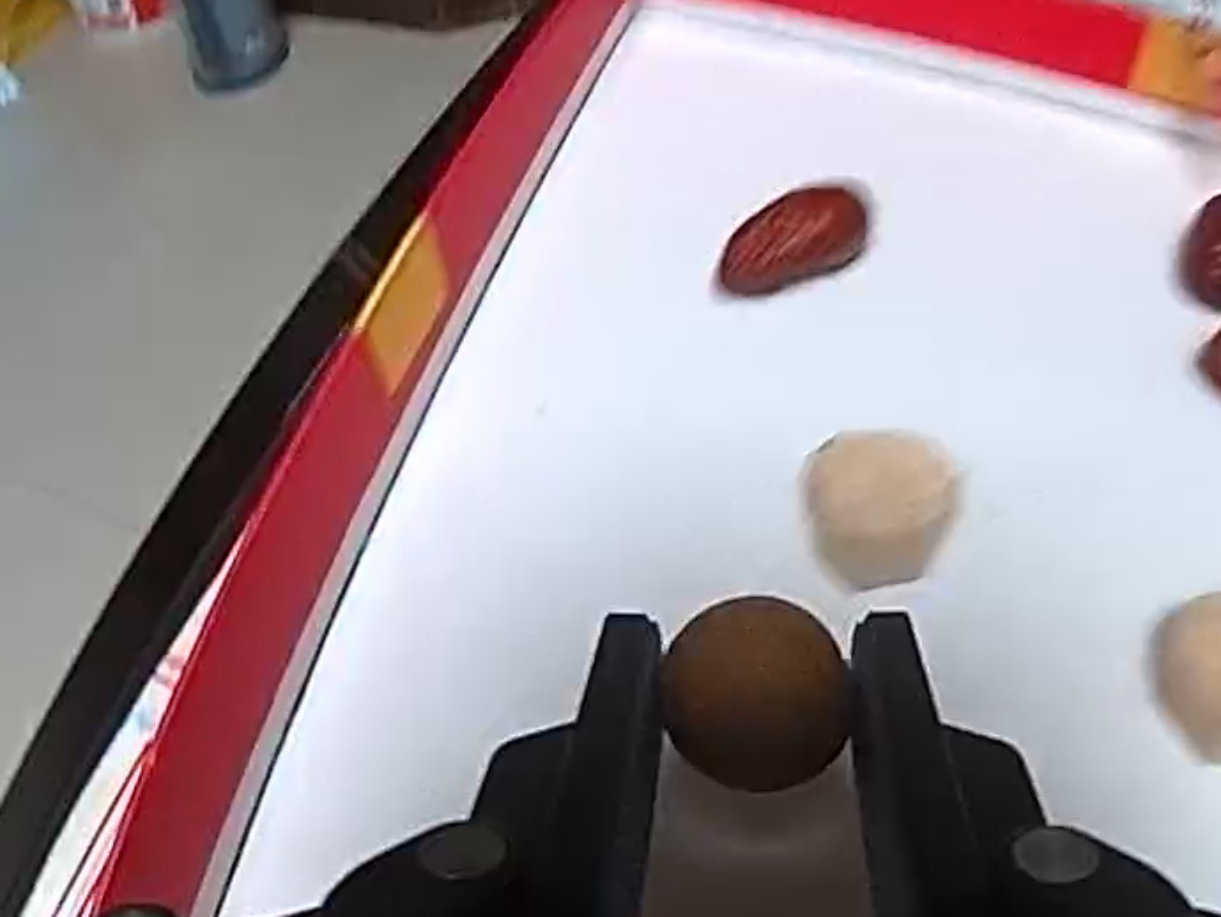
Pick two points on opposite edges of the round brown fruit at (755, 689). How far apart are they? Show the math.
Physical size ~ 2.2 cm
Edges: (755, 595), (755, 792)
Size in the image = 792 - 595 = 197 px
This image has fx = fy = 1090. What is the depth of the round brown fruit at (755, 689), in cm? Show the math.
Depth = focal length * physical size / size in the image = 1090 * 2.2 / 197 = 12.2 cm
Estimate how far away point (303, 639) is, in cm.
14.6
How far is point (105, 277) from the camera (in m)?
1.20
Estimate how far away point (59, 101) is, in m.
1.42
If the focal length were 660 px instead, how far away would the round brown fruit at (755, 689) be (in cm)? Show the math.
Depth = focal length * physical size / size in the image = 660 * 2.2 / 197 = 7.4 cm
